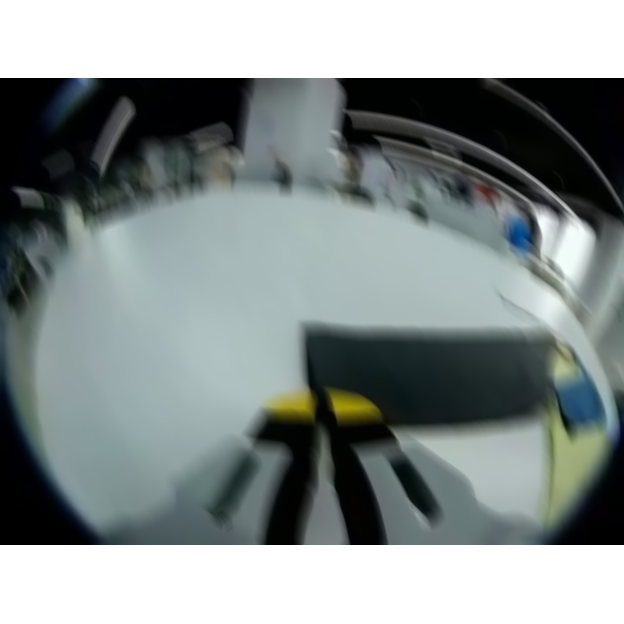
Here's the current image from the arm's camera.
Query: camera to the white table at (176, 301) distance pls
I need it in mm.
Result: 201
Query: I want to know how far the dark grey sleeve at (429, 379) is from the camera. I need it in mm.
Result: 154
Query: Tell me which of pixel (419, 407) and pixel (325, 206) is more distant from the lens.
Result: pixel (325, 206)
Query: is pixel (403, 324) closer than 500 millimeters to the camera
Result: Yes.
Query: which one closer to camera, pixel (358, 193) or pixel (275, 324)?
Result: pixel (275, 324)
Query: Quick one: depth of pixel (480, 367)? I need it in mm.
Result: 166
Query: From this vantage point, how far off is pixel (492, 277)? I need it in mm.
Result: 407
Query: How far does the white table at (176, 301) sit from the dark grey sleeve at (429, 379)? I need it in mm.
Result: 277
